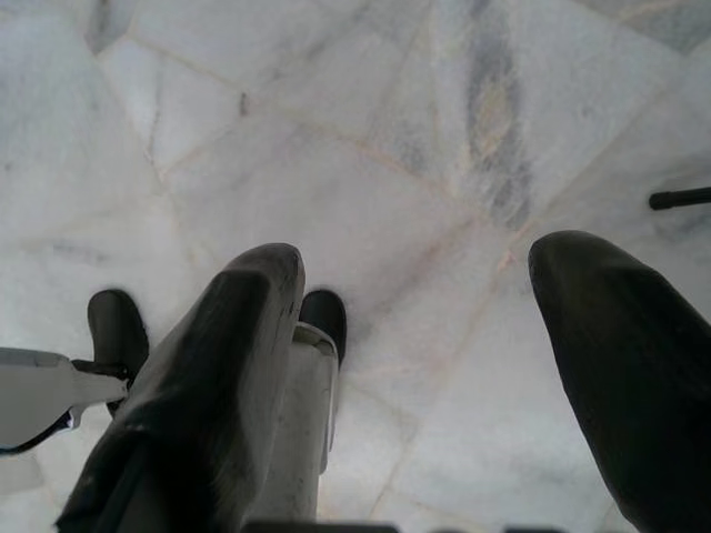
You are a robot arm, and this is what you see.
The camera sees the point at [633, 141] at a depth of 61.7 centimeters.
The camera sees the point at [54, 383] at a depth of 44.1 centimeters.
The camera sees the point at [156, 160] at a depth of 64.2 centimeters.
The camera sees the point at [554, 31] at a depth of 61.3 centimeters.
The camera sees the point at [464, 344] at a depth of 63.0 centimeters.
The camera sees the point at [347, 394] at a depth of 64.3 centimeters.
